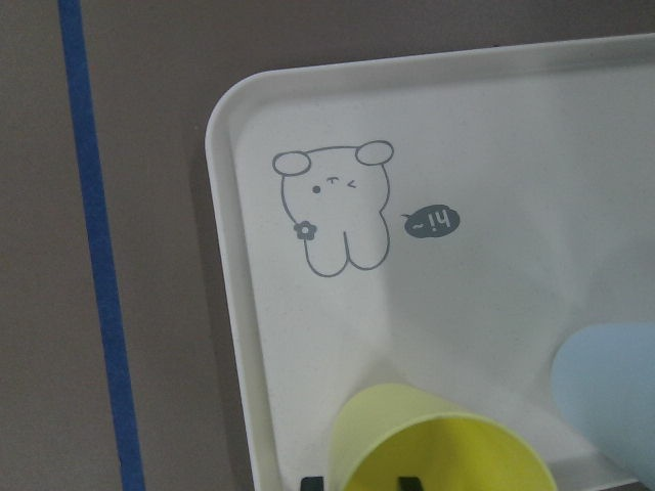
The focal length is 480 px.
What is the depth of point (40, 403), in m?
0.22
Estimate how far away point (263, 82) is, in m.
0.22
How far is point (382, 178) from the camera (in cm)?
23.6
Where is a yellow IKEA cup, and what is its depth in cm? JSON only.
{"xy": [394, 432], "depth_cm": 17.0}
